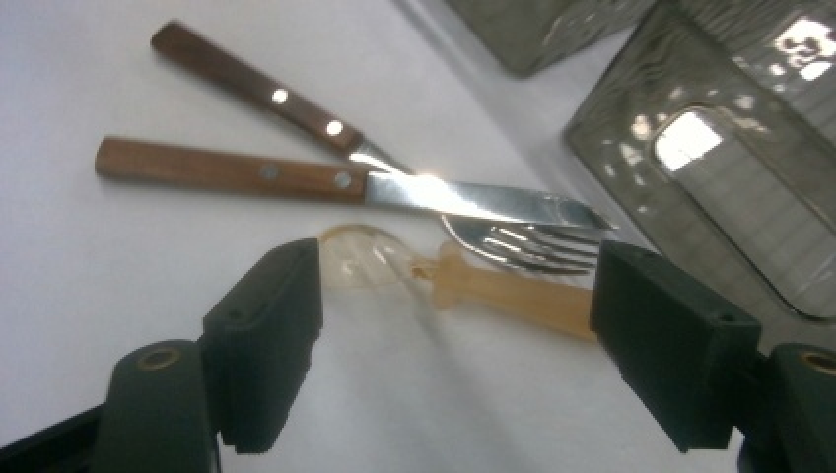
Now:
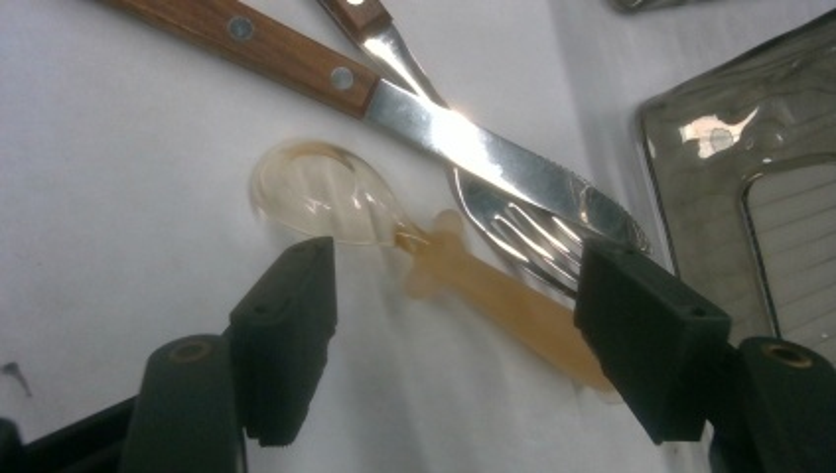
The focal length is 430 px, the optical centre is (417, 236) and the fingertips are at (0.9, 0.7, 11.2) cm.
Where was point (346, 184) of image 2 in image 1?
[366, 246]
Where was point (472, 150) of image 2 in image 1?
[449, 199]
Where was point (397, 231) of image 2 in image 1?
[412, 266]
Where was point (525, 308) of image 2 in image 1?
[529, 292]
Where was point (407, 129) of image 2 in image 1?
[397, 199]
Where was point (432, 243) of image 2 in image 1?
[441, 266]
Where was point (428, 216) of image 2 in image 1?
[433, 250]
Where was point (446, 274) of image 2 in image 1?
[459, 285]
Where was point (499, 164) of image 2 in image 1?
[473, 201]
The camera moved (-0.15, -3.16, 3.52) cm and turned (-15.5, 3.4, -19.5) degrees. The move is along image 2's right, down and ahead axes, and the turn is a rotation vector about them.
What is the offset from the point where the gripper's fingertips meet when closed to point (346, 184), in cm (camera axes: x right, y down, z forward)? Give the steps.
In image 1: (366, 246)
Lens distortion: small
Corrected for the turn = (366, 246) rotated by (15.5, -3.4, 19.5) degrees = (358, 106)
Shift in y = 106 - 184 = -78 px
Pixels from centre = 106 - 236 = -130 px
Depth = (focal length · move down - pixels from centre · move ahead) / shift = (430 · (-3.16) - (-130) · 3.52) / (-78) = (-1358.8 - (-457.6)) / (-78) = -901.2 / (-78) = 11.6 cm
Right of the camera = (x - centre x) · depth / focal length = (346 - 417) · 11.6 / 430 = -1.9 cm
Down from the camera = (y - centre y) · depth / focal length = (184 - 236) · 11.6 / 430 = -1.4 cm
From the fingertips = (right, down, depth) - fingertips = (-1.9, -1.4, 11.6) - (0.9, 0.7, 11.2) = (-2.8, -2.1, 0.4) cm
Would the fingertips close on that exact spot? no
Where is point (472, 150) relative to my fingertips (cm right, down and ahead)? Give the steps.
In image 1: (449, 199)
Lens distortion: small
Corrected for the turn = (449, 199) rotated by (15.5, -3.4, 19.5) degrees = (456, 88)
Shift in y = 88 - 150 = -62 px
Pixels from centre = 88 - 236 = -148 px
Depth = (focal length · move down - pixels from centre · move ahead) / shift = (430 · (-3.16) - (-148) · 3.52) / (-62) = (-1358.8 - (-520.96)) / (-62) = -837.84 / (-62) = 13.5 cm
Right of the camera = (x - centre x) · depth / focal length = (472 - 417) · 13.5 / 430 = 1.7 cm
Down from the camera = (y - centre y) · depth / focal length = (150 - 236) · 13.5 / 430 = -2.7 cm
From the fingertips = (right, down, depth) - fingertips = (1.7, -2.7, 13.5) - (0.9, 0.7, 11.2) = (0.8, -3.4, 2.3) cm
Would the fingertips close on that exact spot? no
